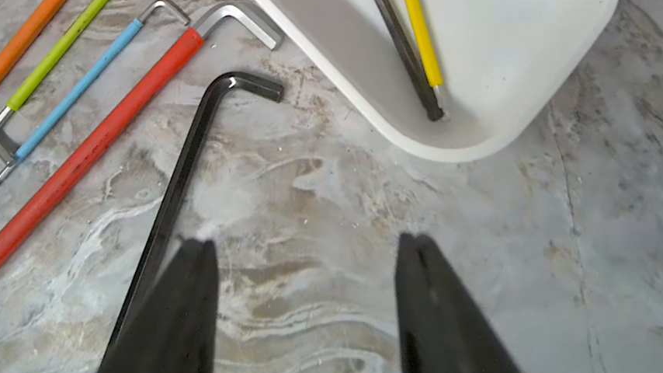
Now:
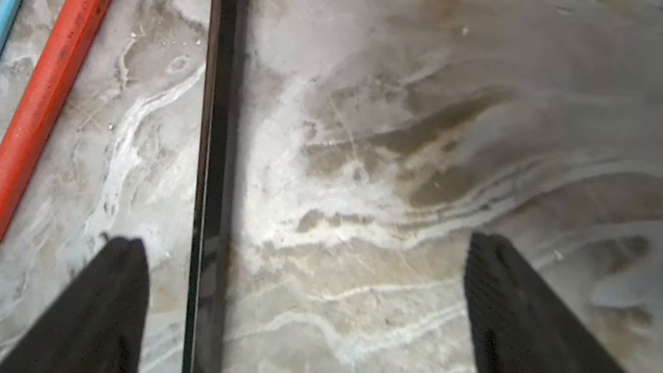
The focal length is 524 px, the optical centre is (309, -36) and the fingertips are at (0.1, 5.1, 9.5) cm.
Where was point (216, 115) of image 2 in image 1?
[161, 231]
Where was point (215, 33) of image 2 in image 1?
[174, 182]
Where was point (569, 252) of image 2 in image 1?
[325, 360]
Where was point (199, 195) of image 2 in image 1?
[136, 278]
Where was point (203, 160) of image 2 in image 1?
[144, 257]
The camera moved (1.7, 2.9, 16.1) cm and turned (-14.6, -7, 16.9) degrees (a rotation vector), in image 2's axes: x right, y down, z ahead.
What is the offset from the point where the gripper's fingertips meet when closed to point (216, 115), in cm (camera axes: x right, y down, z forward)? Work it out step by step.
In image 1: (161, 231)
Lens distortion: small, but non-square pixels can throw off triangulation
Depth by eye: about 17.2 cm
Right of the camera: about -3.0 cm
Down from the camera: about 4.6 cm
Offset = (right, down, depth) - fingertips = (-3.0, 4.6, 17.2) - (0.1, 5.1, 9.5) = (-3.1, -0.5, 7.7) cm
Would the fingertips close on that exact spot? no
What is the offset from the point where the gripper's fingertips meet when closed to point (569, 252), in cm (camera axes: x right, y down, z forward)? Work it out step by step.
In image 1: (325, 360)
Lens distortion: small, but non-square pixels can throw off triangulation
Depth by eye: about 14.5 cm
Right of the camera: about 7.2 cm
Down from the camera: about 7.4 cm
Offset = (right, down, depth) - fingertips = (7.2, 7.4, 14.5) - (0.1, 5.1, 9.5) = (7.1, 2.3, 5.0) cm
Would the fingertips close on that exact spot? no
